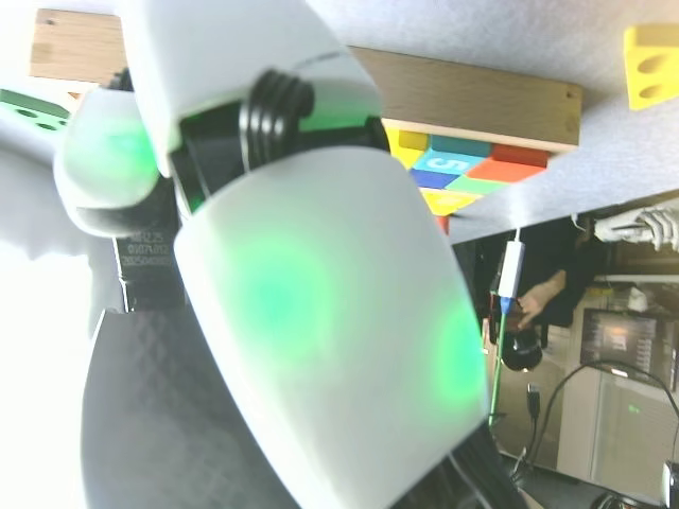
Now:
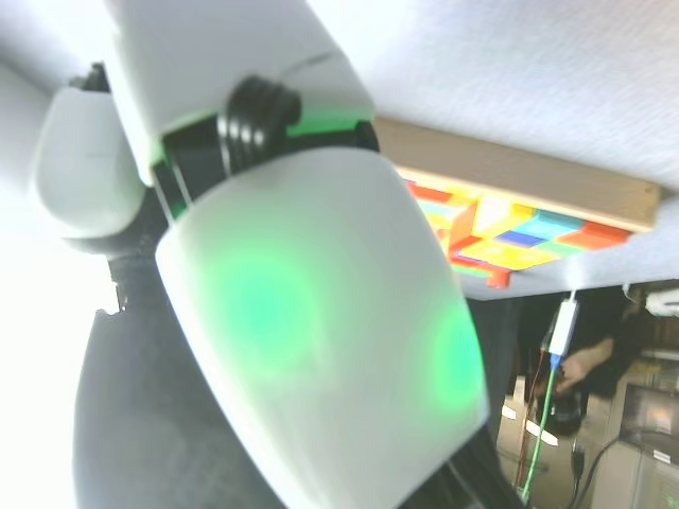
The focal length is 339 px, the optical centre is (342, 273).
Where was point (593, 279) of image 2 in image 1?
[535, 214]
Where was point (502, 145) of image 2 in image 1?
[374, 53]
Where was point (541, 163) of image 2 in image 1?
[429, 73]
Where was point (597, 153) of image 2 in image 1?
[497, 48]
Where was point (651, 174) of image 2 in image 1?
[571, 72]
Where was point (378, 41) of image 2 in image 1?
out of view
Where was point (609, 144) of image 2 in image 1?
[508, 32]
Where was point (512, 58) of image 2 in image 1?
out of view
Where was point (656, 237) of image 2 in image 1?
[590, 157]
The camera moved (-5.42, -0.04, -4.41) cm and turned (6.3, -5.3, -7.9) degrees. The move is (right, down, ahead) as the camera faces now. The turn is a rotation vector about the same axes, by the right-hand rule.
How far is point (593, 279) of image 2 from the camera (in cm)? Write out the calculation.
Same point in image 1: (535, 214)
Lens distortion: too large to triangulate
Depth ≈ 43.7 cm
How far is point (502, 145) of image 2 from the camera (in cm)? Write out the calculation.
Same point in image 1: (374, 53)
Lens distortion: small
Without the rotation = (374, 53) rotated by (-6.3, 5.3, 7.9) degrees = (429, 108)
Disparity in x = 429 - 502 = -73 px
Pixels from centre = 429 - 342 = 87 px
Depth = (focal length * move right - pixels from centre * move ahead) / disparity = (339 * (-5.42) - 87 * (-4.41)) / (-73) = (-1837.38 - (-383.67)) / (-73) = -1453.71 / (-73) = 19.9 cm
